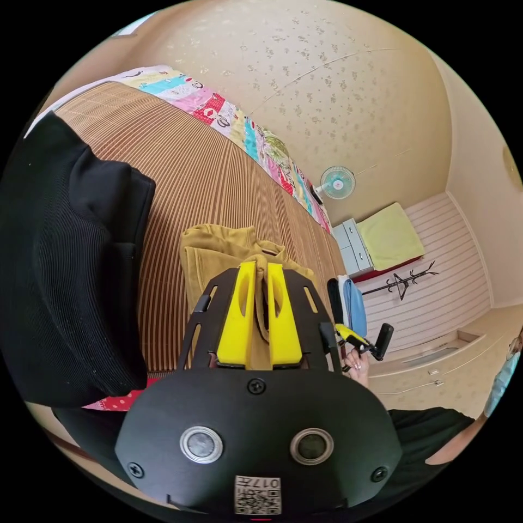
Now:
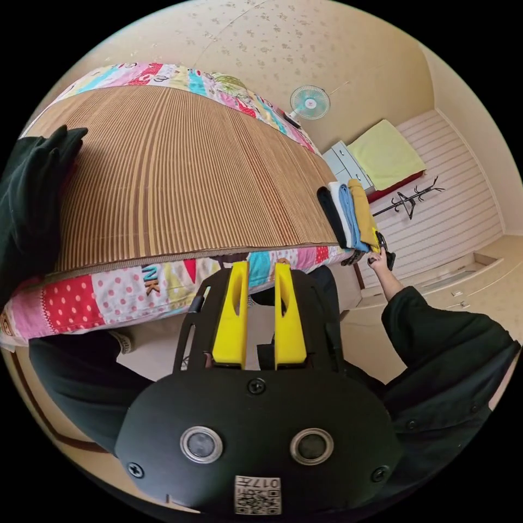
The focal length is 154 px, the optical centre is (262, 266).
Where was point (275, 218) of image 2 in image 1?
hidden
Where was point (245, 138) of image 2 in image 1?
[285, 225]
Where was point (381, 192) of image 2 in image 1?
[378, 271]
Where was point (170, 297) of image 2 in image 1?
hidden
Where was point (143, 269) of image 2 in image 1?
hidden
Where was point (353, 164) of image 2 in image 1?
[359, 243]
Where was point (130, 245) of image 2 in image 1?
hidden
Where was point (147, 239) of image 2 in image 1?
hidden
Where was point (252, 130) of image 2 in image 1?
[290, 214]
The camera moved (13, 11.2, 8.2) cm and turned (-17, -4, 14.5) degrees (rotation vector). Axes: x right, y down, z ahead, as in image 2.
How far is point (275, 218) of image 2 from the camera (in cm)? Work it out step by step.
Match in image 1: hidden, so can't triangulate
Estimated depth ~ 37.8 cm
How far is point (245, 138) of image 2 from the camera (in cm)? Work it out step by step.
Match in image 1: (285, 225)
Lens distortion: too large to triangulate
Estimated depth ~ 45.5 cm
